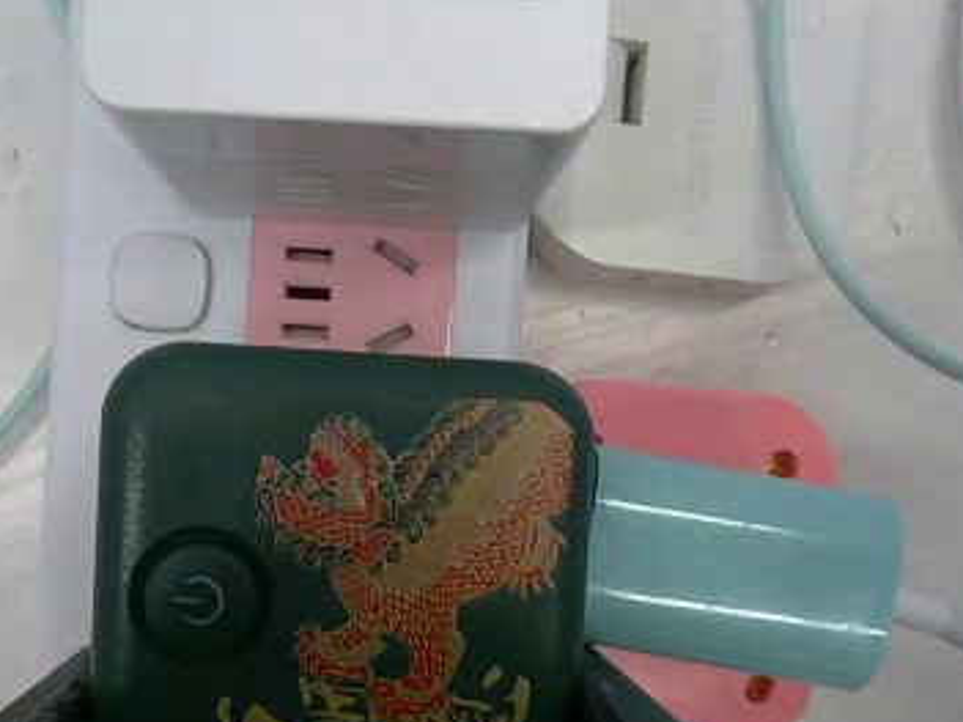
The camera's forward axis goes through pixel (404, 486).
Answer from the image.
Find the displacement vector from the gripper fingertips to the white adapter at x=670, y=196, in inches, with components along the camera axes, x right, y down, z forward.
2.3, -3.1, 2.0
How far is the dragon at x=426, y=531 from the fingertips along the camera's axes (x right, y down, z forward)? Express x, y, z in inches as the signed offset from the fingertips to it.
0.4, -0.8, -1.3
